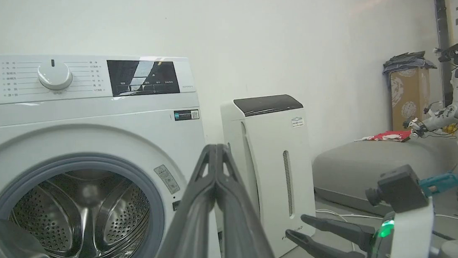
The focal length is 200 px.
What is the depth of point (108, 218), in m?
0.46
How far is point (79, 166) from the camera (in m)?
0.41
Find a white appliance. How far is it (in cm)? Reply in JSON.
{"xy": [263, 122], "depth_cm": 82.3}
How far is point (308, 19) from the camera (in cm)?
133.1
